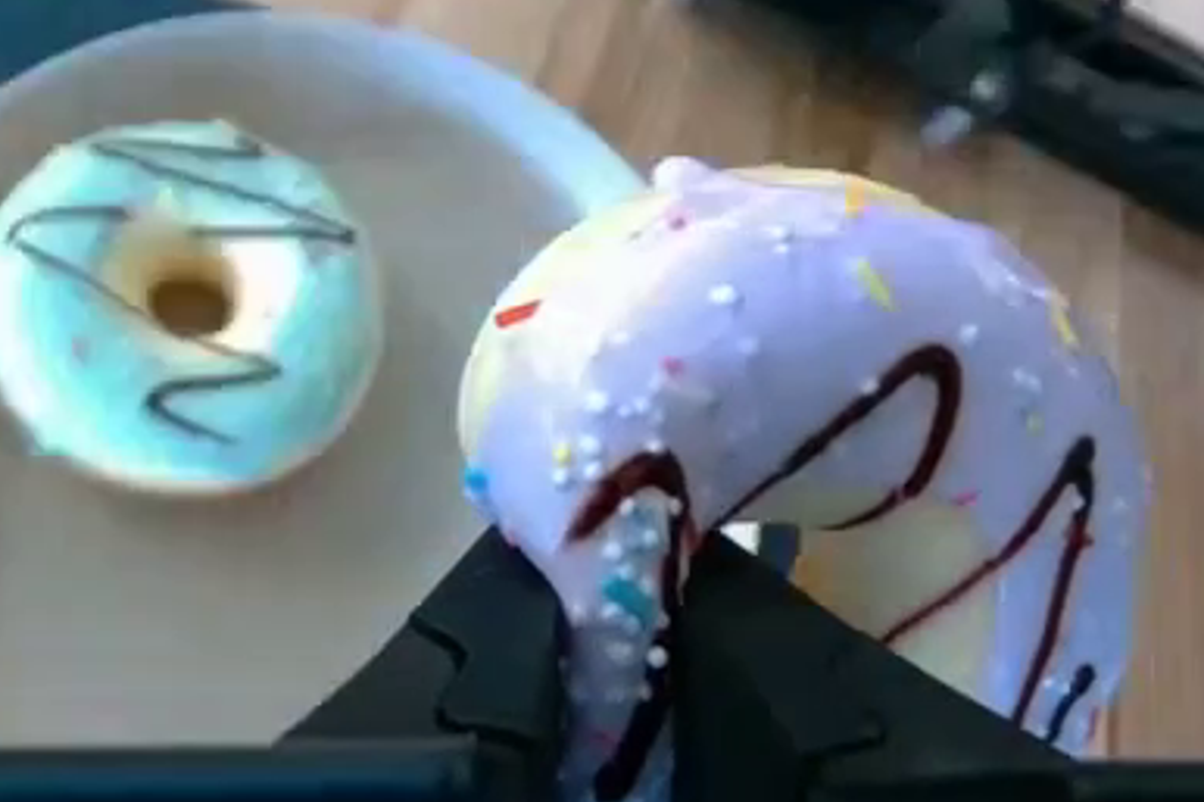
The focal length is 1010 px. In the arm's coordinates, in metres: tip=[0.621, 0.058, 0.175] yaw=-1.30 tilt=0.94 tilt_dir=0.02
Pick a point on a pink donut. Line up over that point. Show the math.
Pink donut: pixel (834, 482)
Where the gripper would land: (622, 552)
Offset right in the picture ≈ 0.014 m
Offset up in the picture ≈ 0.001 m
Picture right, in the arm's axes = (cos(yaw), sin(yaw)) = (cos(-1.30), sin(-1.30)) = (0.267, -0.964)
Picture up, in the arm's axes = (-sin(yaw), cos(yaw)) = (0.964, 0.267)
Move = offset right × picture right + offset up × picture up = 0.014 × (0.267, -0.964) + 0.001 × (0.964, 0.267) = (0.005, -0.013) m
Goal = tip + move = (0.621, 0.058) + (0.005, -0.013) = (0.626, 0.045) m
Length of the move = √(0.005² + (-0.013)²) = 0.014 m
Lined up already (within 0.02 m)? 0.014 < 0.02, so yes
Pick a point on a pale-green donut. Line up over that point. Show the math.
Pale-green donut: pixel (176, 304)
Where the gripper would land: (622, 552)
Offset right in the picture ≈ -0.059 m
Offset up in the picture ≈ 0.087 m
Picture right, in the arm's axes = (cos(yaw), sin(yaw)) = (cos(-1.30), sin(-1.30)) = (0.267, -0.964)
Picture up, in the arm's axes = (-sin(yaw), cos(yaw)) = (0.964, 0.267)
Move = offset right × picture right + offset up × picture up = -0.059 × (0.267, -0.964) + 0.087 × (0.964, 0.267) = (0.068, 0.080) m
Goal = tip + move = (0.621, 0.058) + (0.068, 0.080) = (0.689, 0.138) m
Length of the move = √(0.068² + 0.080²) = 0.105 m
Lined up already (within 0.02 m)? 0.105 ≥ 0.02, so no
